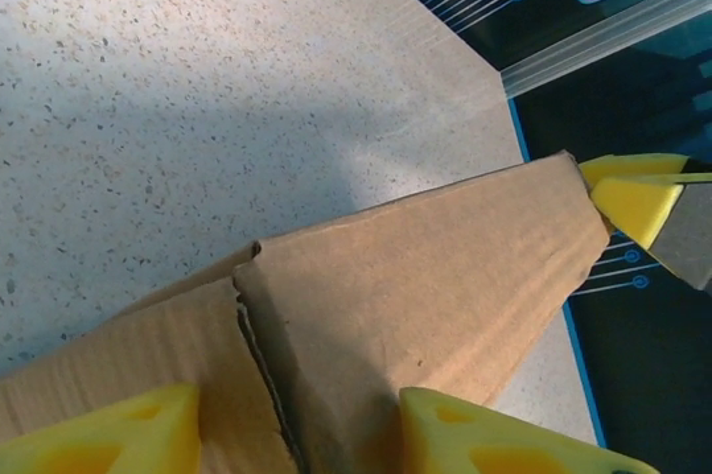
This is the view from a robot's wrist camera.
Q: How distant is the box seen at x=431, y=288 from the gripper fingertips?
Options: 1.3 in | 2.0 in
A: 2.0 in
